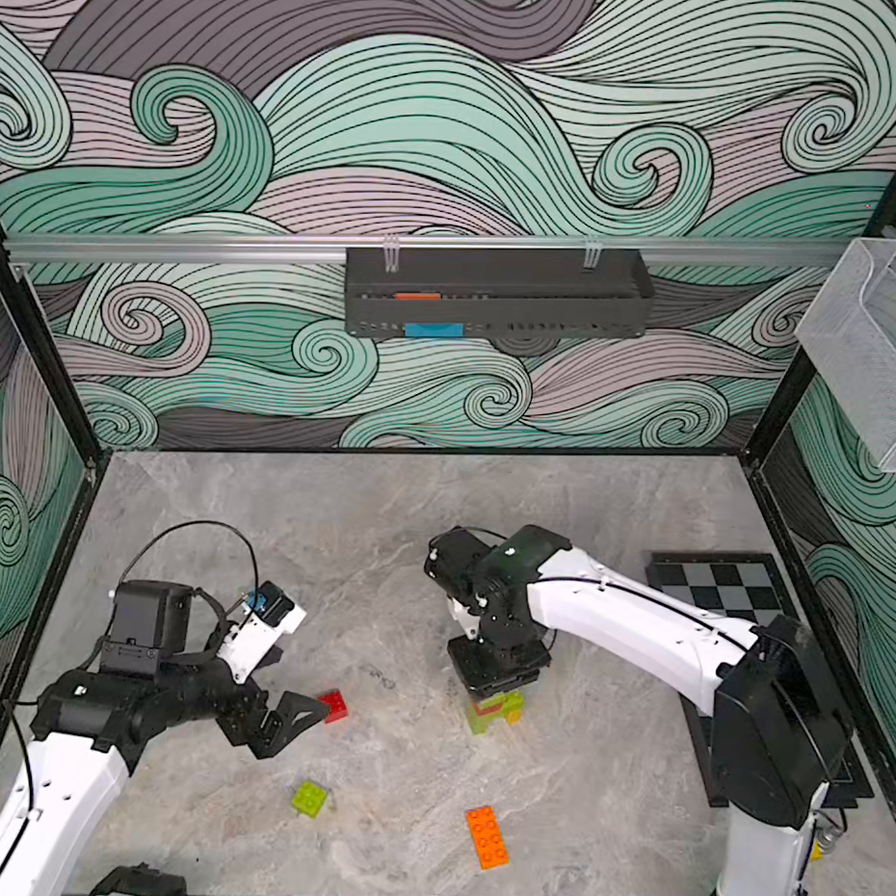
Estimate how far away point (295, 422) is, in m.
1.224
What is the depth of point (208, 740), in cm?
90.5
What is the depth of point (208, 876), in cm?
80.2
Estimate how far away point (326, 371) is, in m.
1.158
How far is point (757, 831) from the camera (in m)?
0.555
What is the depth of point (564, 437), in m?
1.261
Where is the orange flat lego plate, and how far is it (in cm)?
(484, 826), 82.9 cm
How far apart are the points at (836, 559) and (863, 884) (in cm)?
46.6
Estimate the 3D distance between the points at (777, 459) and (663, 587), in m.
0.415
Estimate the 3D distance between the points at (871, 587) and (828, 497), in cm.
16.2
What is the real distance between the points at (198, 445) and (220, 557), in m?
0.273
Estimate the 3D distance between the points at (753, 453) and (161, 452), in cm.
106.6
